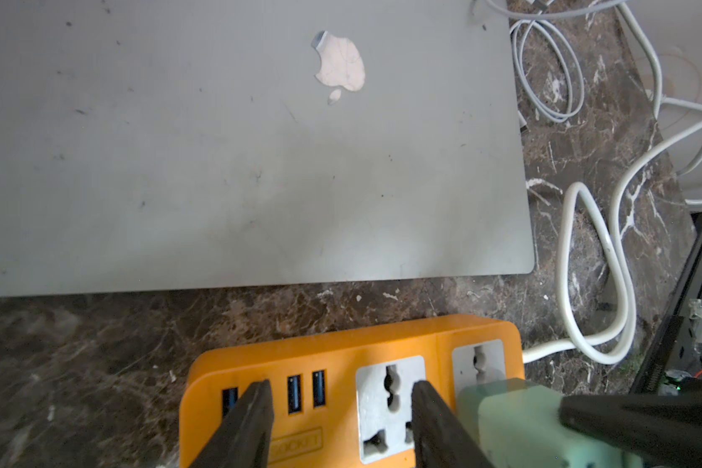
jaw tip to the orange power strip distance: 22 mm
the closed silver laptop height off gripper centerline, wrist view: Up: 70 mm
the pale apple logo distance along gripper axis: 109 mm
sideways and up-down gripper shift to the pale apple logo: Right: 2 mm, up: 96 mm
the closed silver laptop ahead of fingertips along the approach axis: 58 mm
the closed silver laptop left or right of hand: Left
